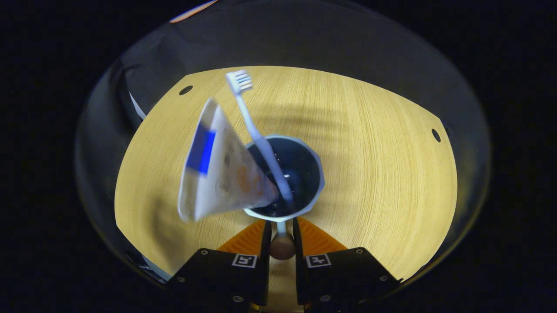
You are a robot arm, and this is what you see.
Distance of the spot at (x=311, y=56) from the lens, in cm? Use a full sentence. Along the camera's viewing axis, the spot at (x=311, y=56) is 24.8 cm out.
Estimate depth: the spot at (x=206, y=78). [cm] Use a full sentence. The spot at (x=206, y=78) lies at roughly 32.9 cm from the camera.
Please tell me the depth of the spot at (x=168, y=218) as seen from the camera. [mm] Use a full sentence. Along the camera's viewing axis, the spot at (x=168, y=218) is 188 mm out.
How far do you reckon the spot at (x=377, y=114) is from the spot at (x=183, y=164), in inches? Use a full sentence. The segment joining the spot at (x=377, y=114) and the spot at (x=183, y=164) has a length of 16.8 in.
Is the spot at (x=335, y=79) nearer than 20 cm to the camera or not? No.
